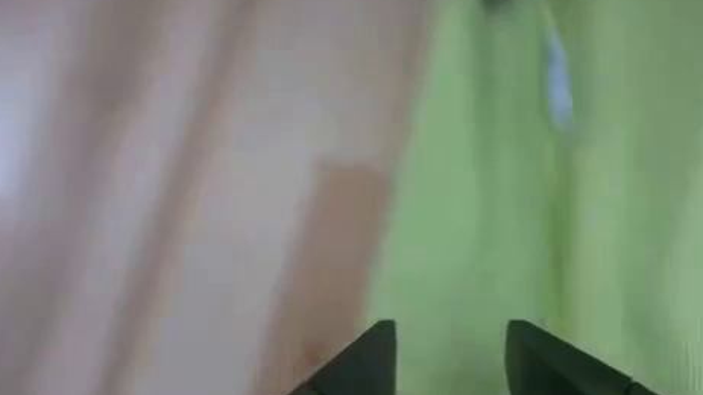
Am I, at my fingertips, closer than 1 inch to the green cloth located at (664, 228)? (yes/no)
no
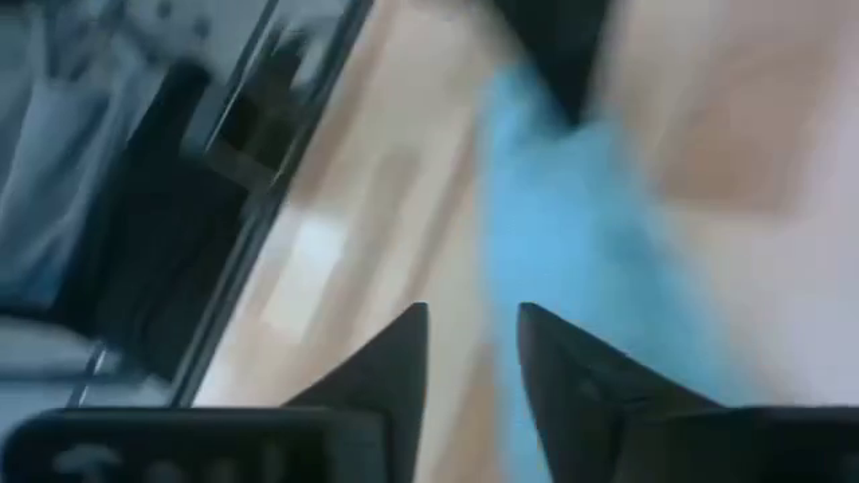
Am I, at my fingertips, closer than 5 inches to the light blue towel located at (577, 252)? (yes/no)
yes
